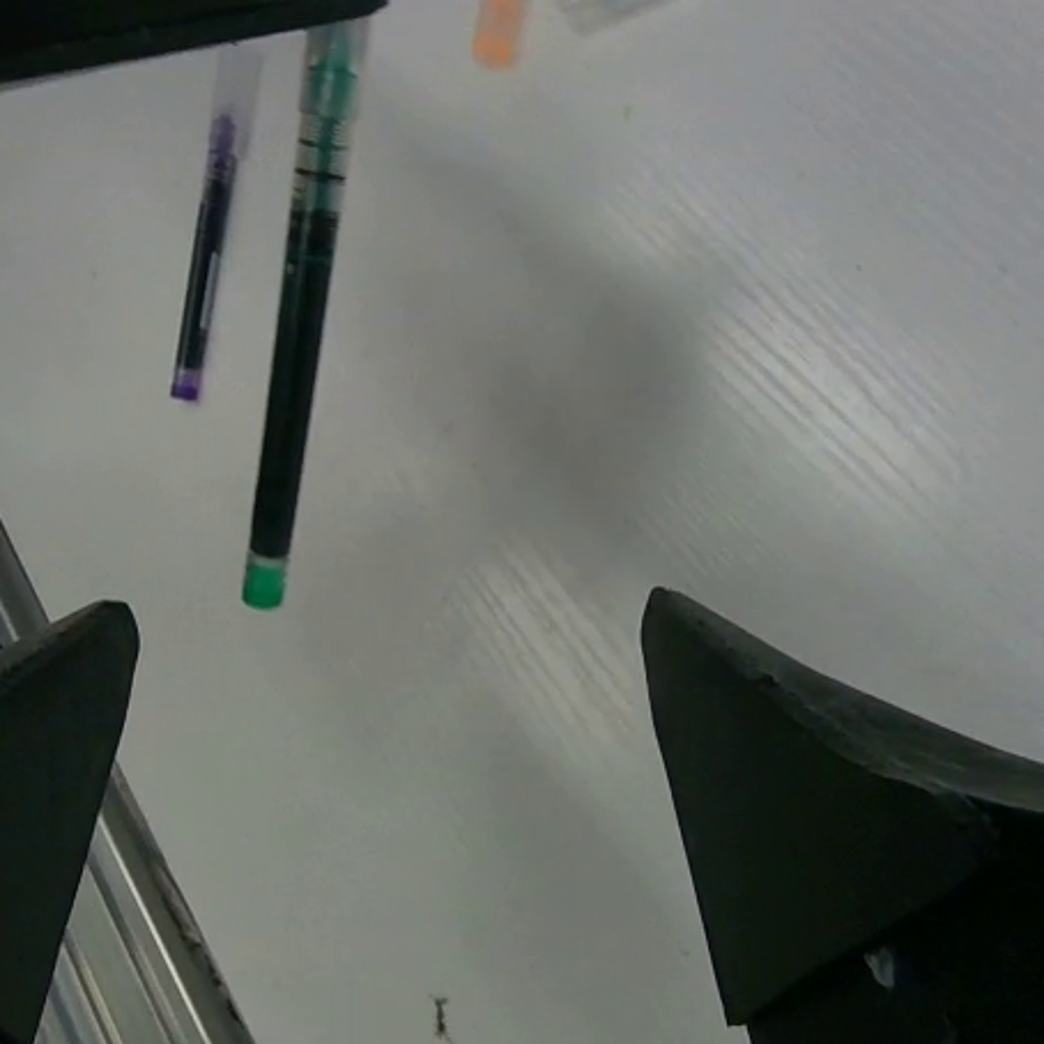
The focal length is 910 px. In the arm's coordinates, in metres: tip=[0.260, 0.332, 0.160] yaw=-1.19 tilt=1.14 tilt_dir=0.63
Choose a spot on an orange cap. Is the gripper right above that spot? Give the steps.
Orange cap: at (504, 1)
Spot straight below the gripper: (620, 643)
Offset right in the image ≈ -0.022 m
Offset up in the image ≈ 0.211 m
Image right, in the arm's axes = (cos(yaw), sin(yaw)) = (cos(-1.19), sin(-1.19)) = (0.372, -0.928)
Image up, in the arm's axes = (-sin(yaw), cos(yaw)) = (0.928, 0.372)
Move = offset right * image right + offset up * image up = -0.022 * (0.372, -0.928) + 0.211 * (0.928, 0.372) = (0.188, 0.099) m
Target = tip + move = (0.260, 0.332) + (0.188, 0.099) = (0.448, 0.431) m
Length of the move = sqrt(0.188^2 + 0.099^2) = 0.212 m
Lined up (within 0.02 m)? 0.212 >= 0.02, so no
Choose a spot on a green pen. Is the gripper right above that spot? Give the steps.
Green pen: at (293, 332)
Spot straight below the gripper: (620, 643)
Offset right in the image ≈ -0.023 m
Offset up in the image ≈ 0.056 m
Image right, in the arm's axes = (cos(yaw), sin(yaw)) = (cos(-1.19), sin(-1.19)) = (0.372, -0.928)
Image up, in the arm's axes = (-sin(yaw), cos(yaw)) = (0.928, 0.372)
Move = offset right * image right + offset up * image up = -0.023 * (0.372, -0.928) + 0.056 * (0.928, 0.372) = (0.043, 0.042) m
Target = tip + move = (0.260, 0.332) + (0.043, 0.042) = (0.303, 0.374) m
Length of the move = sqrt(0.043^2 + 0.042^2) = 0.060 m
Lined up (within 0.02 m)? 0.060 >= 0.02, so no
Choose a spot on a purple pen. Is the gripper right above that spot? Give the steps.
Purple pen: at (203, 242)
Spot straight below the gripper: (620, 643)
Offset right in the image ≈ -0.151 m
Offset up in the image ≈ 0.158 m
Image right, in the arm's axes = (cos(yaw), sin(yaw)) = (cos(-1.19), sin(-1.19)) = (0.372, -0.928)
Image up, in the arm's axes = (-sin(yaw), cos(yaw)) = (0.928, 0.372)
Move = offset right * image right + offset up * image up = -0.151 * (0.372, -0.928) + 0.158 * (0.928, 0.372) = (0.090, 0.199) m
Target = tip + move = (0.260, 0.332) + (0.090, 0.199) = (0.350, 0.531) m
Length of the move = sqrt(0.090^2 + 0.199^2) = 0.218 m
Lined up (within 0.02 m)? 0.218 >= 0.02, so no
